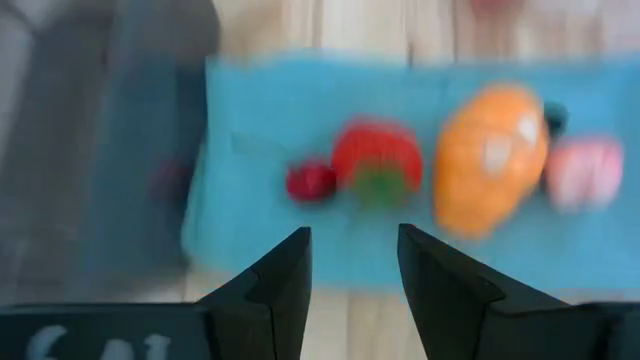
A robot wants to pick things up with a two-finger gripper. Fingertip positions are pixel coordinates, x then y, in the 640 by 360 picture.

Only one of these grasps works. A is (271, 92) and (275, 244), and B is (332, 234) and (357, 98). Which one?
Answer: B

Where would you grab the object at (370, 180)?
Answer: [[347, 229], [357, 107]]

